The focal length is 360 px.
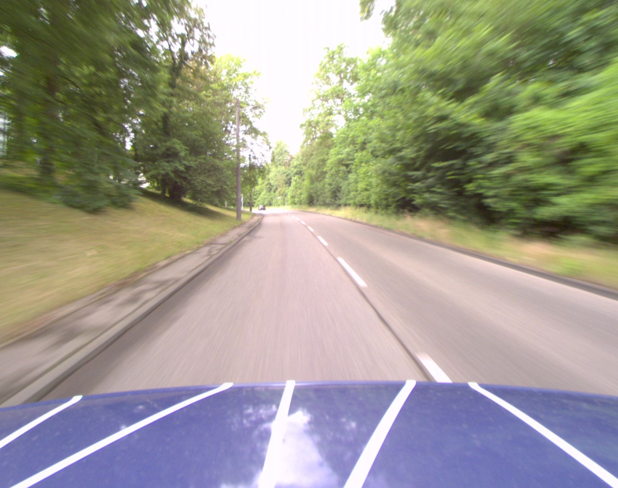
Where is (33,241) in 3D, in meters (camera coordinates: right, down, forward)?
(-5.88, -0.06, 7.32)

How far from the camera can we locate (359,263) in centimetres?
940

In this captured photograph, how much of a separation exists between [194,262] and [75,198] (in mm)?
4323

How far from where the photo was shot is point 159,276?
25.7 ft

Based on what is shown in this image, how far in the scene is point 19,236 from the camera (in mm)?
7261

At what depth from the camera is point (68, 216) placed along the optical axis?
32.0 feet

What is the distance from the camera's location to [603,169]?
733 centimetres

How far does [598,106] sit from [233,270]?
8.89 m

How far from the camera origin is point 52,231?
810 centimetres

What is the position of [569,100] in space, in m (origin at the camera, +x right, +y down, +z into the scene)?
(6.99, -3.88, 9.57)

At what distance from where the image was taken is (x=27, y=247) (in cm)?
691

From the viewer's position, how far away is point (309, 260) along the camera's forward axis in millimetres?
10052

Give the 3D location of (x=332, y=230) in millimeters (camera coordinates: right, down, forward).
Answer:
(1209, -816, 19489)

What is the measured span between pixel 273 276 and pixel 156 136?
59.6 ft

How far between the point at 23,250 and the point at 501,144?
11201 mm

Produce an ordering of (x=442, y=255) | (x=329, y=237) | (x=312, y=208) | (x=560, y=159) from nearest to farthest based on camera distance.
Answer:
(x=560, y=159) → (x=442, y=255) → (x=329, y=237) → (x=312, y=208)

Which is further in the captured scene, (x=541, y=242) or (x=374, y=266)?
(x=541, y=242)

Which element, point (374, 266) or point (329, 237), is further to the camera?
point (329, 237)

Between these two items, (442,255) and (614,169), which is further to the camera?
(442,255)

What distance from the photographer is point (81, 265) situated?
23.3 ft

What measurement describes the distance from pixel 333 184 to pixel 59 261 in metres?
32.7

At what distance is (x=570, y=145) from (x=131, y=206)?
594 inches

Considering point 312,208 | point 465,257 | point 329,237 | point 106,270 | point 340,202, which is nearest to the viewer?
point 106,270
